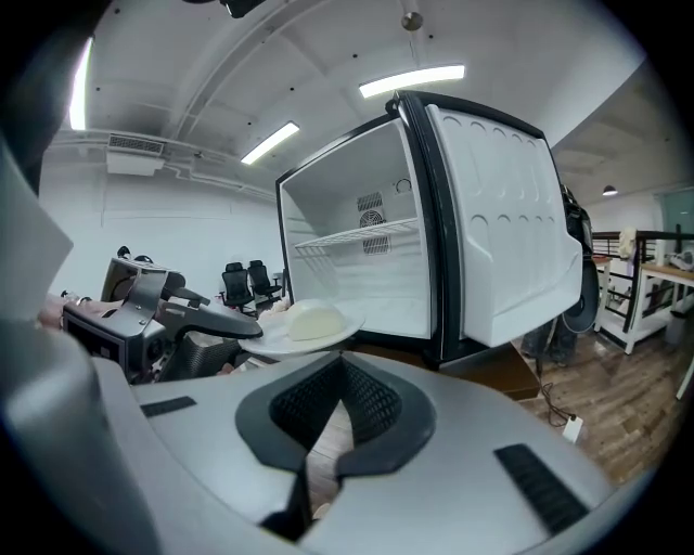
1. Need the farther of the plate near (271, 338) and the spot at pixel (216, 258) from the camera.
That's the spot at pixel (216, 258).
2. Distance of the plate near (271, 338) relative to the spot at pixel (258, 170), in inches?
Straight line: 188.3in.
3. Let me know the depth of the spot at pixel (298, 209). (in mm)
Close to 500mm.
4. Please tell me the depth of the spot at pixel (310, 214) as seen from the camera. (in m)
It's roughly 0.540m from the lens.
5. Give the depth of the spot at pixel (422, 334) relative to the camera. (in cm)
That's 28.3cm.
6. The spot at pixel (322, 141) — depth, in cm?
It's about 307.9cm away.
